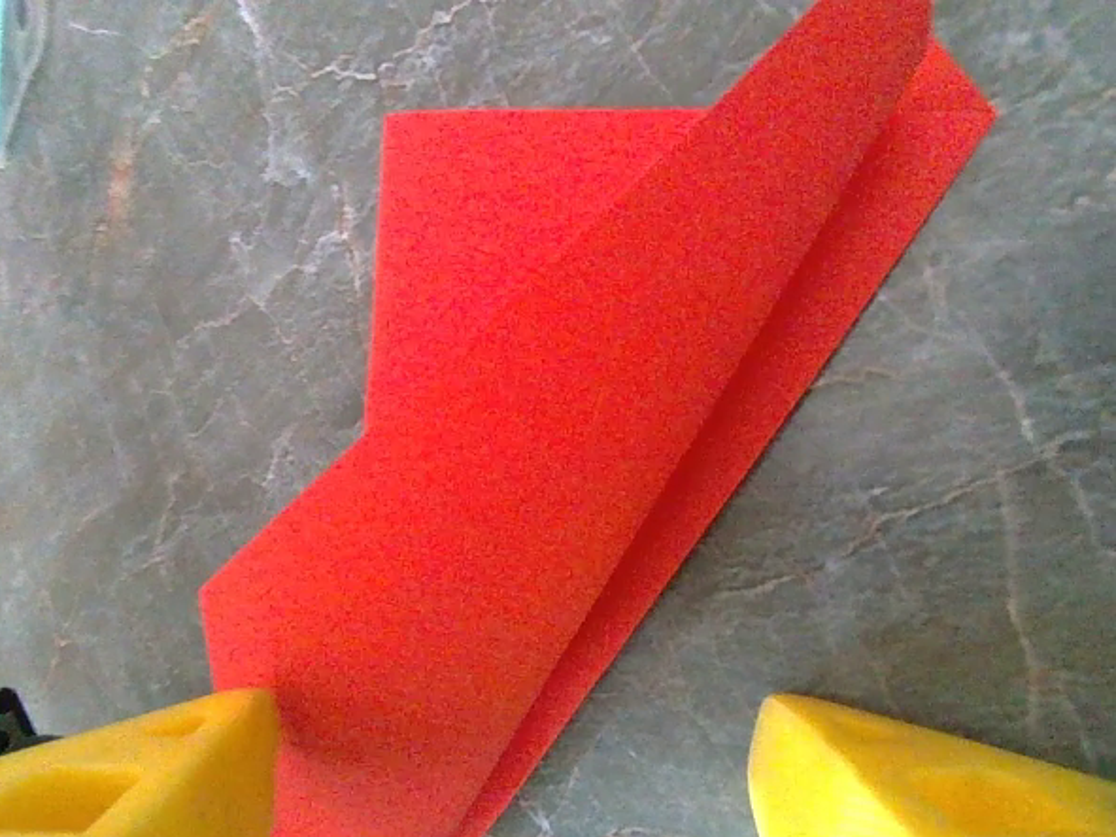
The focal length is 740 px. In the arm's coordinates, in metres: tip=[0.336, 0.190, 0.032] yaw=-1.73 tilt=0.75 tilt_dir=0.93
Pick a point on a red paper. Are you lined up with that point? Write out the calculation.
Red paper: pixel (401, 652)
Where the gripper would land if lowered vertically: (577, 691)
Error right in the picture ≈ -0.013 m
Error up in the picture ≈ 0.009 m
Picture right, in the arm's axes = (cos(yaw), sin(yaw)) = (cos(-1.73), sin(-1.73)) = (-0.159, -0.987)
Picture up, in the arm's axes = (-sin(yaw), cos(yaw)) = (0.987, -0.159)
Move = error right * picture right + error up * picture up = -0.013 * (-0.159, -0.987) + 0.009 * (0.987, -0.159) = (0.011, 0.011) m
Target = tip + move = (0.336, 0.190) + (0.011, 0.011) = (0.347, 0.201) m
Length of the move = sqrt(0.011^2 + 0.011^2) = 0.016 m
Lined up (within 0.02 m)? 0.016 < 0.02, so yes
